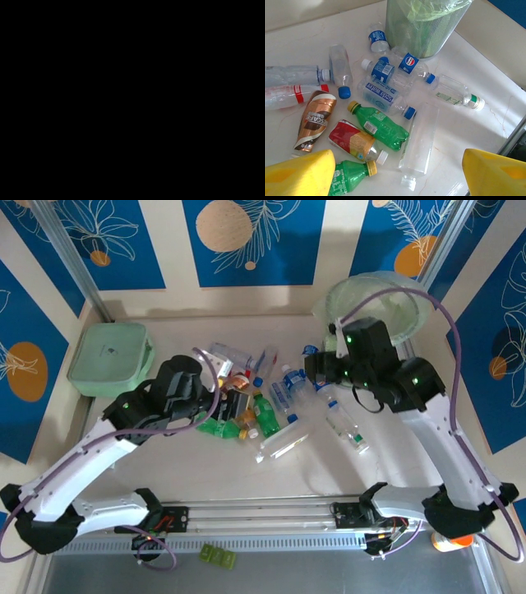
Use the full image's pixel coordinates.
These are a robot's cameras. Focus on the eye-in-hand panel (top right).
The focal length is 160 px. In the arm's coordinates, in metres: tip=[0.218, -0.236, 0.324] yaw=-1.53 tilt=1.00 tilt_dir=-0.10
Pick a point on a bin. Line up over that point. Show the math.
Bin: at (428, 28)
Spot straight below the gripper: (370, 184)
Offset right in the image ≈ 0.120 m
Offset up in the image ≈ 0.363 m
Image right, in the arm's axes = (cos(yaw), sin(yaw)) = (cos(-1.53), sin(-1.53)) = (0.041, -0.999)
Image up, in the arm's axes = (-sin(yaw), cos(yaw)) = (0.999, 0.041)
Move = offset right × image right + offset up × image up = 0.120 × (0.041, -0.999) + 0.363 × (0.999, 0.041) = (0.368, -0.105) m
Target = tip + move = (0.218, -0.236) + (0.368, -0.105) = (0.586, -0.341) m
Distance to move = √(0.368² + (-0.105)²) = 0.383 m
Lined up before the move (within 0.02 m)? 0.383 ≥ 0.02, so no
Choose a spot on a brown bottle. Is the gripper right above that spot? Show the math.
Brown bottle: at (314, 123)
Spot straight below the gripper: (370, 184)
Offset right in the image ≈ -0.131 m
Offset up in the image ≈ 0.112 m
Image right, in the arm's axes = (cos(yaw), sin(yaw)) = (cos(-1.53), sin(-1.53)) = (0.041, -0.999)
Image up, in the arm's axes = (-sin(yaw), cos(yaw)) = (0.999, 0.041)
Move = offset right × image right + offset up × image up = -0.131 × (0.041, -0.999) + 0.112 × (0.999, 0.041) = (0.107, 0.135) m
Target = tip + move = (0.218, -0.236) + (0.107, 0.135) = (0.325, -0.101) m
Distance to move = √(0.107² + 0.135²) = 0.172 m
Lined up (within 0.02 m)? 0.172 ≥ 0.02, so no
